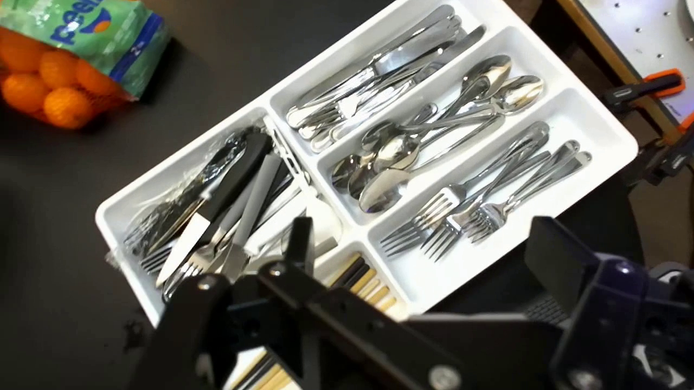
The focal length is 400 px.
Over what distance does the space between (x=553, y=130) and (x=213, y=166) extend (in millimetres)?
380

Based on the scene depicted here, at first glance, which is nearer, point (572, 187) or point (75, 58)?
point (572, 187)

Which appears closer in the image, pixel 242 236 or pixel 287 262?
pixel 287 262

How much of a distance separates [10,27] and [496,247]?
537 mm

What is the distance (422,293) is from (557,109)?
0.822ft

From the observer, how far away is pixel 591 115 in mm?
415

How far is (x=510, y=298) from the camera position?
0.421 metres

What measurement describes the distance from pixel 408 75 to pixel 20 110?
459 millimetres

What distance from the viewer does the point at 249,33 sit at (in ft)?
1.662

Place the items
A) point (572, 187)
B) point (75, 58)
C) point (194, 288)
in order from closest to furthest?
point (194, 288)
point (572, 187)
point (75, 58)

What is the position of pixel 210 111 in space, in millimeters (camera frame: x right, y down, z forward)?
(-171, -104, 490)

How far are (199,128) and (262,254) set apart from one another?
18.2 centimetres

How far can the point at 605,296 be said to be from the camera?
94mm

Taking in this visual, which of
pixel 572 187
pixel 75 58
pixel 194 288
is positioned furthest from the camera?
pixel 75 58

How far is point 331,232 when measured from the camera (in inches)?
16.93

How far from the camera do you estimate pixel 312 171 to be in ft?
1.378

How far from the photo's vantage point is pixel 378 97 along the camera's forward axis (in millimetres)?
458

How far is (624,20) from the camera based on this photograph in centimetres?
47.8

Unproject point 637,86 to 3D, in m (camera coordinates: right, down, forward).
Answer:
(0.313, -0.119, 0.433)

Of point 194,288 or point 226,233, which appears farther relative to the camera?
point 226,233

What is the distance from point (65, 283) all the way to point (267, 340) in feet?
1.534

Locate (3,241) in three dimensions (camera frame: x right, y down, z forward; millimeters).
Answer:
(-418, 55, 480)

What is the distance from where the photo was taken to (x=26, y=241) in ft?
1.567
